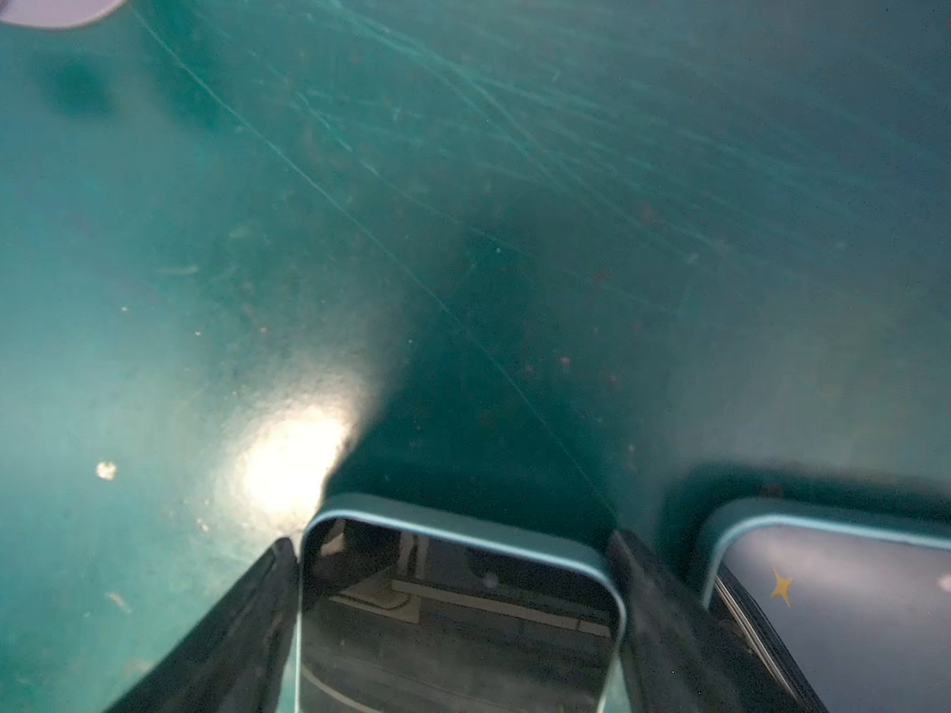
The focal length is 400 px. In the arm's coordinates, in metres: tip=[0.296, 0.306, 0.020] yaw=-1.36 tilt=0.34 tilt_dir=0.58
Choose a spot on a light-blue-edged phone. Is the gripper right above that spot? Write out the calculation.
Light-blue-edged phone: pixel (458, 622)
Spot straight below the gripper: (440, 556)
Offset right in the picture ≈ 0.005 m
Offset up in the picture ≈ -0.009 m
Picture right, in the arm's axes = (cos(yaw), sin(yaw)) = (cos(-1.36), sin(-1.36)) = (0.209, -0.978)
Picture up, in the arm's axes = (-sin(yaw), cos(yaw)) = (0.978, 0.209)
Move = offset right × picture right + offset up × picture up = 0.005 × (0.209, -0.978) + (-0.009) × (0.978, 0.209) = (-0.008, -0.007) m
Goal = tip + move = (0.296, 0.306) + (-0.008, -0.007) = (0.288, 0.299) m
Length of the move = √((-0.008)² + (-0.007)²) = 0.011 m
Lined up (within 0.02 m)? 0.011 < 0.02, so yes
